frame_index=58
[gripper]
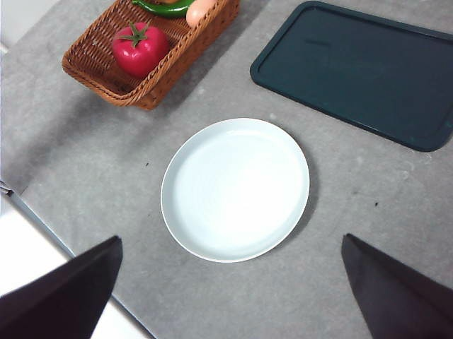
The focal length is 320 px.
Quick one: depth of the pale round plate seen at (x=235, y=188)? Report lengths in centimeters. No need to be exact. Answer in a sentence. The pale round plate seen at (x=235, y=188) has a depth from the camera of 40 cm.
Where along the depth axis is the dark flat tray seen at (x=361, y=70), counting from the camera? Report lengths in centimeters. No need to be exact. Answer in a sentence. The dark flat tray seen at (x=361, y=70) has a depth from the camera of 42 cm.
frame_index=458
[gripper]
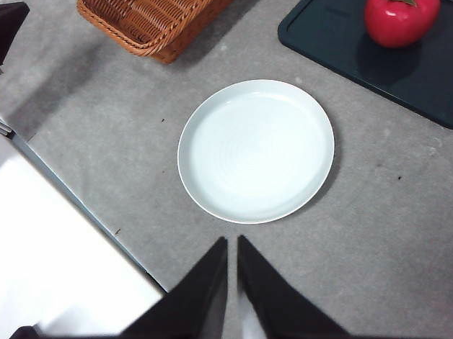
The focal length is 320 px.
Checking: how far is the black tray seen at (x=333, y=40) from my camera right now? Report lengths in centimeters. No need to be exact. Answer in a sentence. In this image, the depth of the black tray seen at (x=333, y=40) is roughly 42 cm.
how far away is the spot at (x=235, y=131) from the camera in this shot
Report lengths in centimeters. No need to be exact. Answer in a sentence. The distance from the camera to the spot at (x=235, y=131) comes out to 41 cm.
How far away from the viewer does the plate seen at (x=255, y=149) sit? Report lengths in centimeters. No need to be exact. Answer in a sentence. The plate seen at (x=255, y=149) has a depth from the camera of 39 cm.
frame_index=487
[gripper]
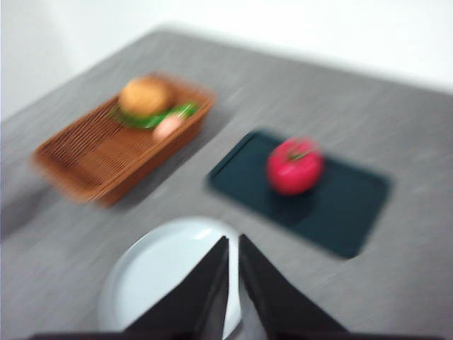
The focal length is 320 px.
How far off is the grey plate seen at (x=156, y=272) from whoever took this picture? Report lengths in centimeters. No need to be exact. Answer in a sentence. From the look of it, the grey plate seen at (x=156, y=272) is 44 cm from the camera.
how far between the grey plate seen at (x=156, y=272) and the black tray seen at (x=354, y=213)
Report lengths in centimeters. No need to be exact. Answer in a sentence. The distance separating the grey plate seen at (x=156, y=272) and the black tray seen at (x=354, y=213) is roughly 29 cm.
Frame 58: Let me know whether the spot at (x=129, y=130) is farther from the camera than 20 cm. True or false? True
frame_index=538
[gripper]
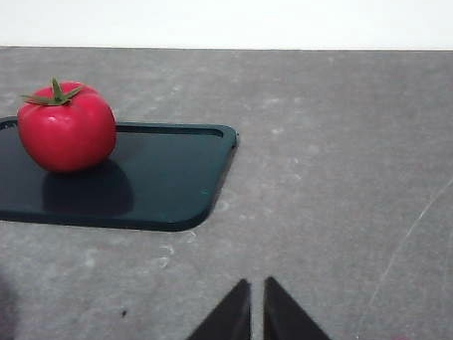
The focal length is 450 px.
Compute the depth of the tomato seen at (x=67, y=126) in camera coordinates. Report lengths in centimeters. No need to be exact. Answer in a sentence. The distance between the lens and the tomato seen at (x=67, y=126) is 37 cm.
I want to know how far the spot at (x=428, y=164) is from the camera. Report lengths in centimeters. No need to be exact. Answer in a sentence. Seen from the camera, the spot at (x=428, y=164) lies at a depth of 39 cm.
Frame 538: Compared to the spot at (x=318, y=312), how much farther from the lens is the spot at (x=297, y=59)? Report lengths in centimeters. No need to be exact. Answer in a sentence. The spot at (x=297, y=59) sits deeper in the scene than the spot at (x=318, y=312), by 39 cm.
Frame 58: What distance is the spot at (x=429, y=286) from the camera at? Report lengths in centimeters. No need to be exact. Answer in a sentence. The photo places the spot at (x=429, y=286) at a depth of 8 cm.
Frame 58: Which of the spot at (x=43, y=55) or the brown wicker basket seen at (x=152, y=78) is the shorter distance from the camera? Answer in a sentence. Weighing the spot at (x=43, y=55) against the brown wicker basket seen at (x=152, y=78) for camera distance, the nearer is the brown wicker basket seen at (x=152, y=78).
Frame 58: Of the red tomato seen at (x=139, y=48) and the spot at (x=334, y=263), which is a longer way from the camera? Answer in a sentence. Out of the red tomato seen at (x=139, y=48) and the spot at (x=334, y=263), the one further from the camera is the red tomato seen at (x=139, y=48).
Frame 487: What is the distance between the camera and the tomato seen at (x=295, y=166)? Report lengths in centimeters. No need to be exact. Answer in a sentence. In camera coordinates, the tomato seen at (x=295, y=166) has a depth of 46 cm.
